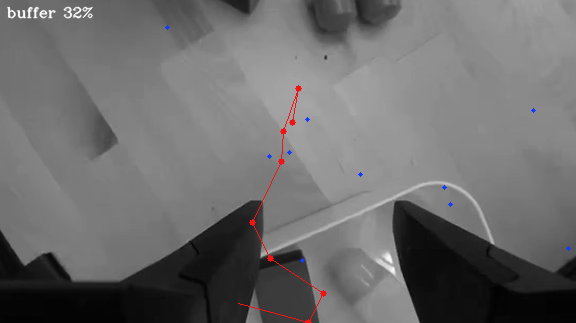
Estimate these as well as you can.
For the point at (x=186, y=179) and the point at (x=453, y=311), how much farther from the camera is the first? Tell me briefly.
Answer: 15.7 cm farther.
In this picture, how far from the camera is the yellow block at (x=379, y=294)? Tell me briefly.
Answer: Depth: 20.7 cm.
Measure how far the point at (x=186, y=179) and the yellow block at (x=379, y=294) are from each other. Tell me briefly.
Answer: Roughly 14.4 cm in a straight line.
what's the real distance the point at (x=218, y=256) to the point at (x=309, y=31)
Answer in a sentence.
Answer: I get 20.4 cm.
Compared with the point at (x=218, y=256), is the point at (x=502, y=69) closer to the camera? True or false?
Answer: False
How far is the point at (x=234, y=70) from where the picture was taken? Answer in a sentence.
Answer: That's 23.3 cm.
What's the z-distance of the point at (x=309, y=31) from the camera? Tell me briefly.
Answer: Somewhere near 23.6 cm.
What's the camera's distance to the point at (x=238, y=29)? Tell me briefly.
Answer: Around 23.4 cm.
